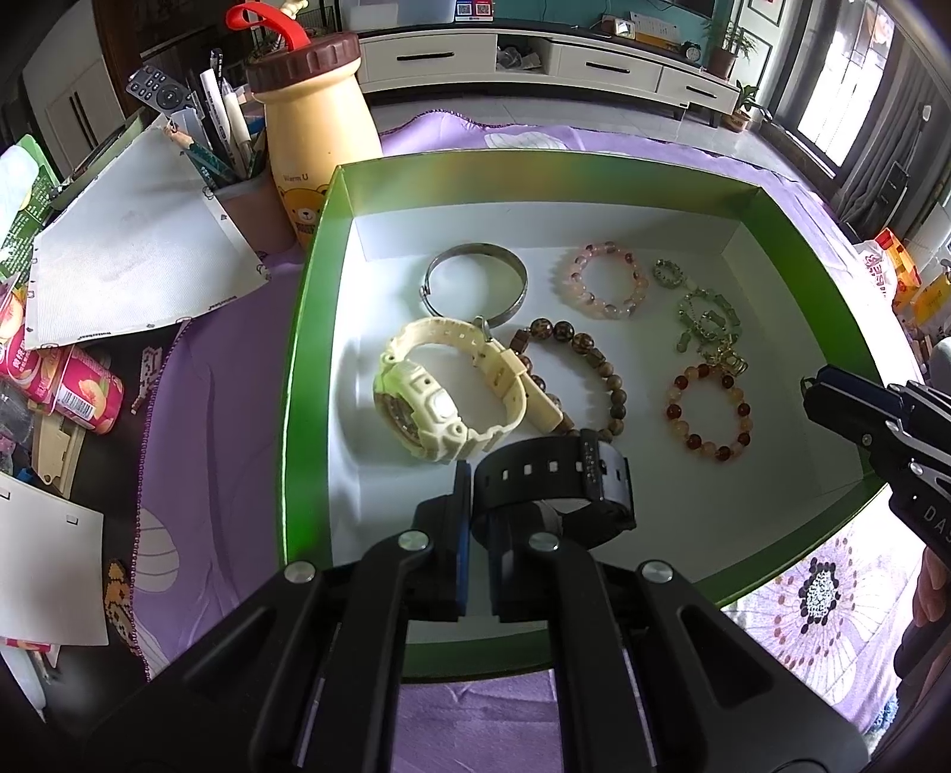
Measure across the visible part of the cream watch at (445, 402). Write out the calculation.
Physical size: about 6.2 cm
Endpoints: (399, 438), (512, 351)
Apparent size = sqrt((512 - 399)^2 + (438 - 351)^2) = 143 px
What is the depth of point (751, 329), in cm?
19.8
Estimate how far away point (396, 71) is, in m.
1.100
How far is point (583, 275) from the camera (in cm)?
21.0
